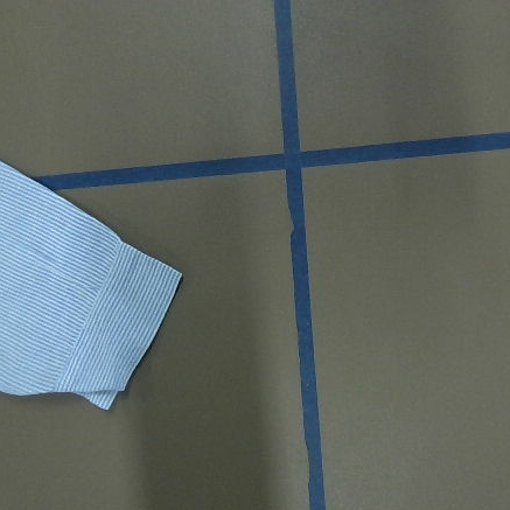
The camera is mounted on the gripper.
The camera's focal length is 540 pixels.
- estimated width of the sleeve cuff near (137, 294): 0.04 m
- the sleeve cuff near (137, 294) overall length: 0.09 m
